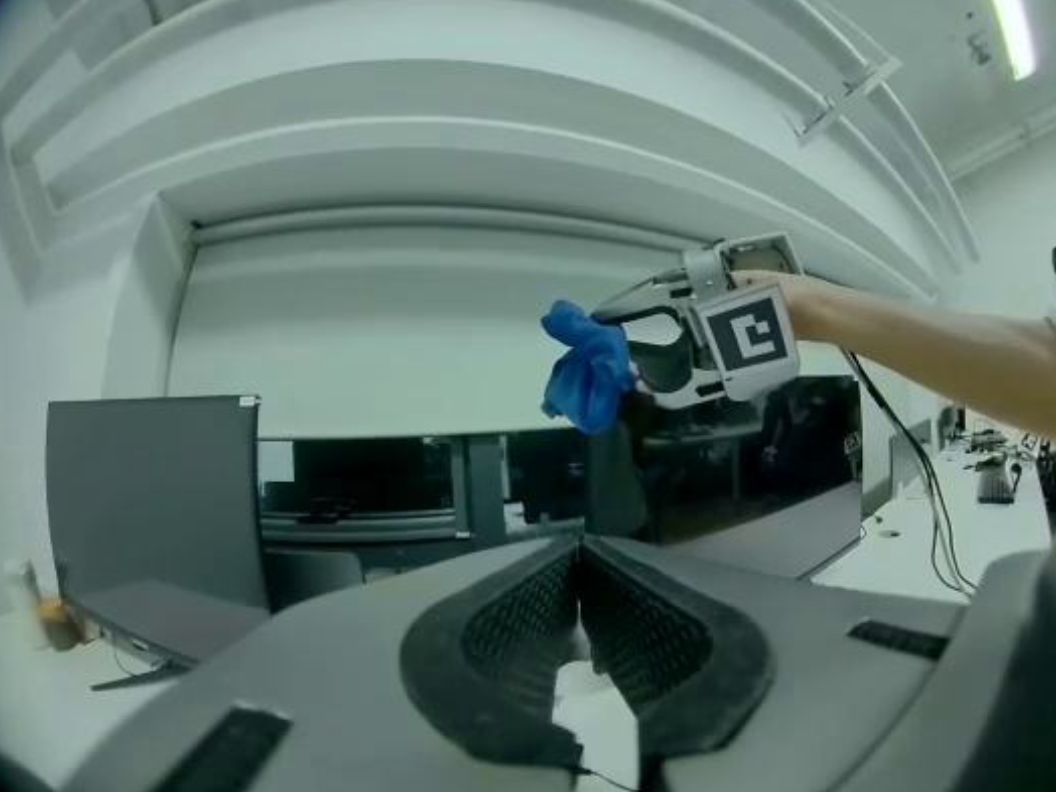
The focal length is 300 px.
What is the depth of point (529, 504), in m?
0.729
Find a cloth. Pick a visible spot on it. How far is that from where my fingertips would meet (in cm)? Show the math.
Where the fingertips would meet: at (592, 522), depth ≈ 11.0 cm
Cloth: at (585, 369), depth ≈ 25.6 cm
Ahead = object depth - fingertip depth = 25.6 - 11.0 = 14.6 cm
Right of the fingertips ≈ 0.3 cm
Down from the fingertips ≈ -6.4 cm
Straight-line distance = √(ahead² + right² + down²) = √(14.6² + 0.3² + (-6.4)²) = 15.9 cm
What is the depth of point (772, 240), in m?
0.217
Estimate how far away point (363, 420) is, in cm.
61.9
